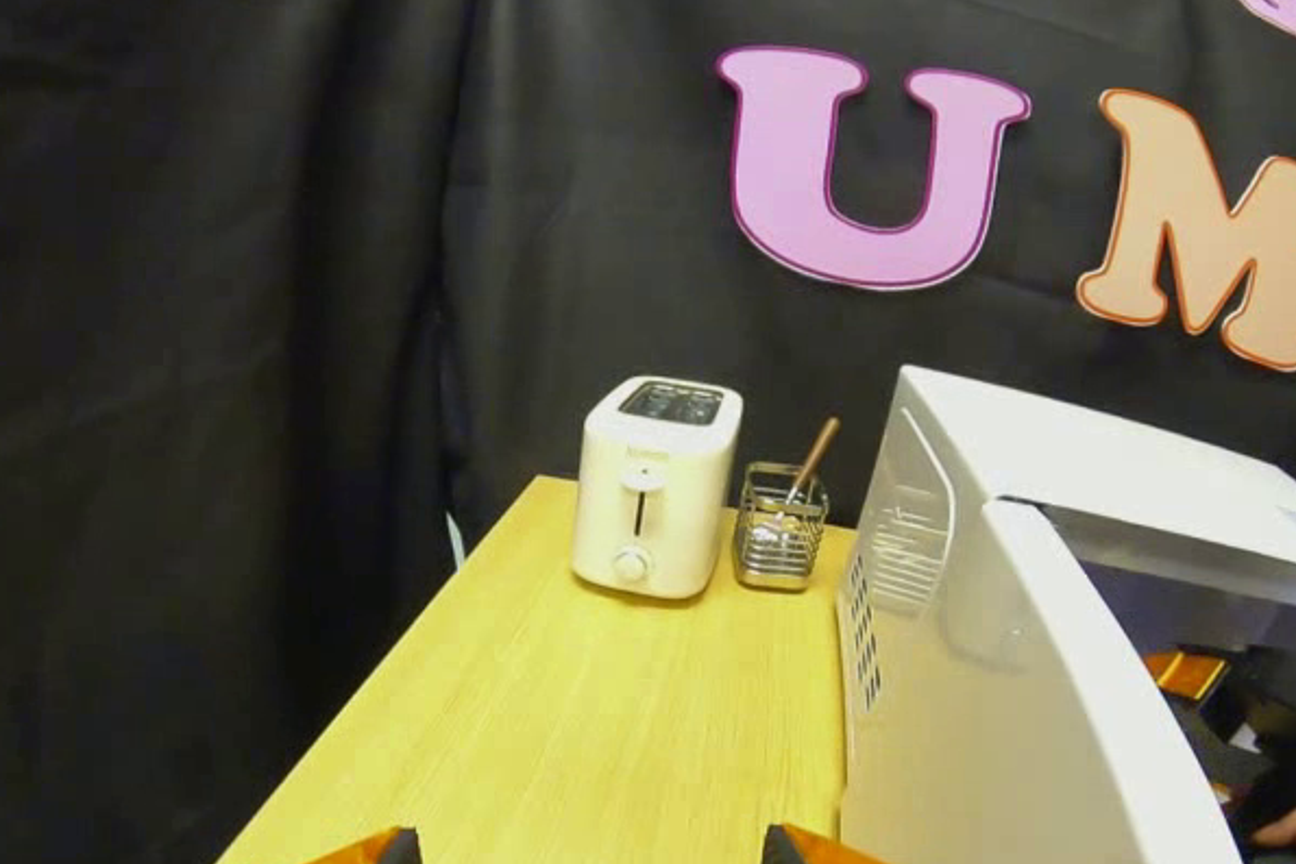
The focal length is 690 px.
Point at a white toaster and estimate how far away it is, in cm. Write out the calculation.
Pixel: (661, 427)
Edges: (581, 475), (728, 497)
Size in pixels = sqrt((728 - 581)^2 + (497 - 475)^2) = 149 px
Physical size ≈ 12.2 cm
Depth = focal length * physical size / size in pixels = 690 * 12.2 / 149 = 56.5 cm
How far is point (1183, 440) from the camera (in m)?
0.41
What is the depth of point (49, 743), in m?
0.35
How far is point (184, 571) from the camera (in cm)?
46.0
